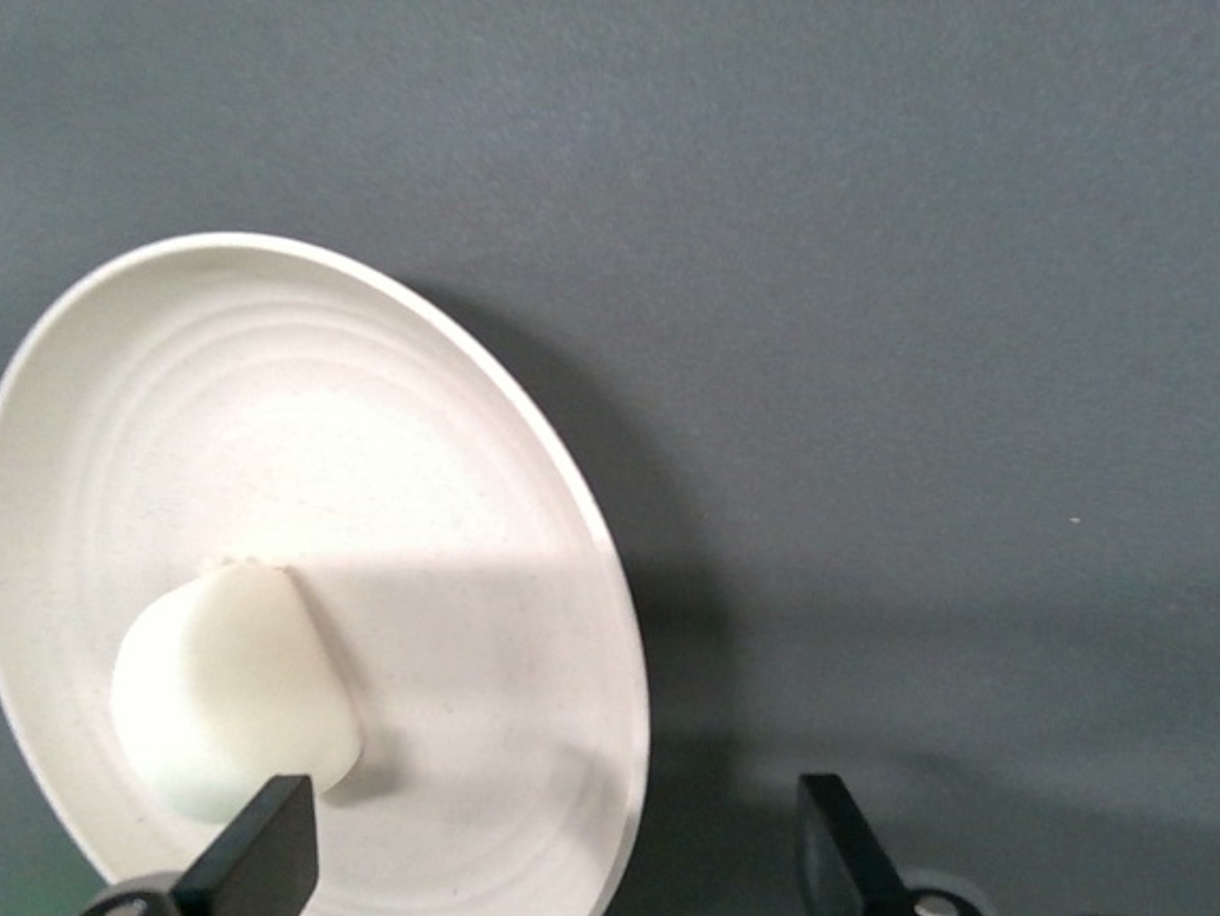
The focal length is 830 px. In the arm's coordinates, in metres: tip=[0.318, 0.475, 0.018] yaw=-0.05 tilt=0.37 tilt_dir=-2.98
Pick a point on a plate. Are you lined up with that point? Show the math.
Plate: pixel (228, 398)
Going straight down, the gripper lands at: (585, 754)
Error right in the image ≈ -0.098 m
Error up in the image ≈ 0.080 m
Image right, in the arm's axes = (cos(yaw), sin(yaw)) = (cos(-0.05), sin(-0.05)) = (0.999, -0.050)
Image up, in the arm's axes = (-sin(yaw), cos(yaw)) = (0.050, 0.999)
Move = error right × image right + error up × image up = -0.098 × (0.999, -0.050) + 0.080 × (0.050, 0.999) = (-0.094, 0.085) m
New position = tip + move = (0.318, 0.475) + (-0.094, 0.085) = (0.224, 0.560) m
Distance to move = √((-0.094)² + 0.085²) = 0.127 m
Lined up (within 0.02 m)? 0.127 ≥ 0.02, so no
